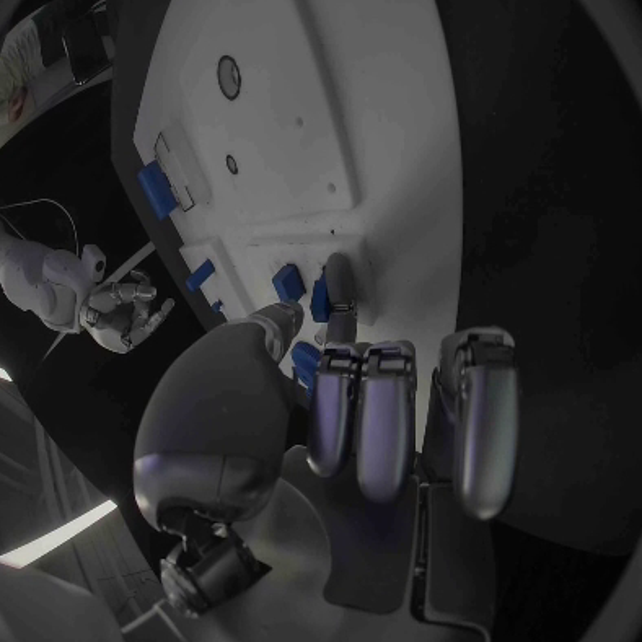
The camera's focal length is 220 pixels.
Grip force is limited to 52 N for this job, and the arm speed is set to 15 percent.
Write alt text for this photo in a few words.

Robot hand reaching toward blue pieces on a board

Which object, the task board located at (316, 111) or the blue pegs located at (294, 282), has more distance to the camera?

the blue pegs

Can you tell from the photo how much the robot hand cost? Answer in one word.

Unknown

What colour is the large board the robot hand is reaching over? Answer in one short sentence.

The board is white or light grey.

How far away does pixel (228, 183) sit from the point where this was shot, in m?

0.149m

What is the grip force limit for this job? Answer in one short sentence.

The grip force limit is 52 N.

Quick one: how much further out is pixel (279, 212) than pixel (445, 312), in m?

0.023m

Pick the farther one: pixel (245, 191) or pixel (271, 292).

pixel (271, 292)

